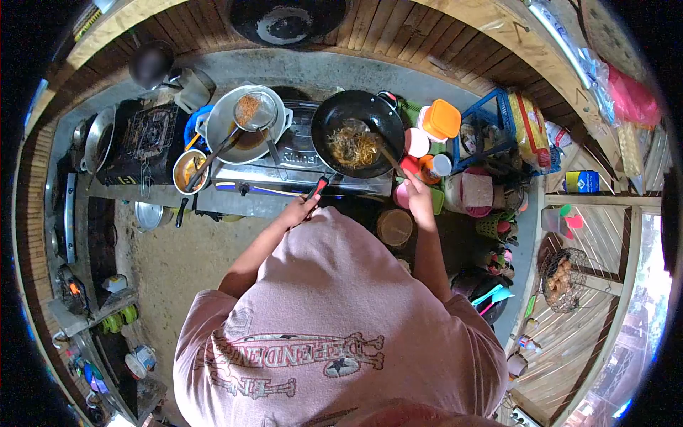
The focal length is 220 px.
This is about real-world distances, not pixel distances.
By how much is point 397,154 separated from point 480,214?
46.4 centimetres

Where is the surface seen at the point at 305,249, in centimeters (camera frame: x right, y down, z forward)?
(-7.1, 4.9, 38.4)

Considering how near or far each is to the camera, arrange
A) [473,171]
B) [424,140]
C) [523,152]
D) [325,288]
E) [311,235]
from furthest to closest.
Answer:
[424,140], [473,171], [523,152], [311,235], [325,288]

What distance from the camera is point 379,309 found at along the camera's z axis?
10.24 inches

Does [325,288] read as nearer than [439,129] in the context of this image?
Yes

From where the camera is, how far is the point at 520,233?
31.89 inches

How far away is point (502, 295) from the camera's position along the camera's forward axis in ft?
2.427

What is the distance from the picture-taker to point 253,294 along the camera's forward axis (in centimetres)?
27.3

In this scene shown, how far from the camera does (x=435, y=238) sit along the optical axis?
53.1 cm

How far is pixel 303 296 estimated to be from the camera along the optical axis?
0.267 m

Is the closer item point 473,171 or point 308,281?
point 308,281

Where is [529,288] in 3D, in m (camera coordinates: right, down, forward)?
(0.905, 0.327, 0.746)

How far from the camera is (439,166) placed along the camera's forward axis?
2.552ft

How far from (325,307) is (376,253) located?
0.555ft

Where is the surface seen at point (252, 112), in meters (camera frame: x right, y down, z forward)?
(-0.320, -0.380, 0.643)

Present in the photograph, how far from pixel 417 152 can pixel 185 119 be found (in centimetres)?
108.7

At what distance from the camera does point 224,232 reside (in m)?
1.461

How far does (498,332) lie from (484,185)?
30.79 inches

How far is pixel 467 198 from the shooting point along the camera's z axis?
77.4cm

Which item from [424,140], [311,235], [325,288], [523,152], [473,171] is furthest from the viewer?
[424,140]

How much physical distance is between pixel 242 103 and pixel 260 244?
0.493m

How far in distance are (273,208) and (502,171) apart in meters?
1.032

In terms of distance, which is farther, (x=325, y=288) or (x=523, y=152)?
(x=523, y=152)
